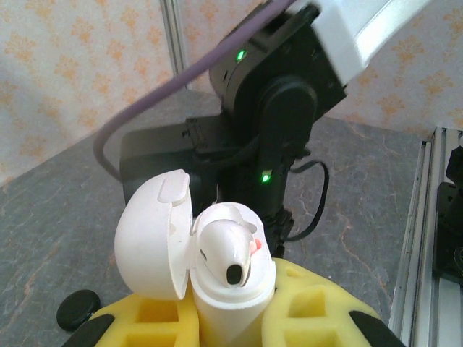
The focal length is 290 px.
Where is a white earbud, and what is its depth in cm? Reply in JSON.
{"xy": [226, 242], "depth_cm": 6.3}
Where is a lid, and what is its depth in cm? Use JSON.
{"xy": [152, 241], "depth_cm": 5.8}
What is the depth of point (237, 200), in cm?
21.9
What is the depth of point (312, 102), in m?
0.156
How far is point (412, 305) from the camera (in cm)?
33.8
